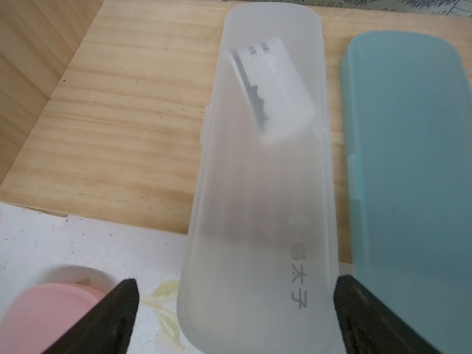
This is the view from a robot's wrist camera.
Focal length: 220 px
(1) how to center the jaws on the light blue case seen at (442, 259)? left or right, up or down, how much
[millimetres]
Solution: right: 98 and up: 5
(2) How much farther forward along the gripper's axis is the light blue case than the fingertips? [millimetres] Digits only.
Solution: 11
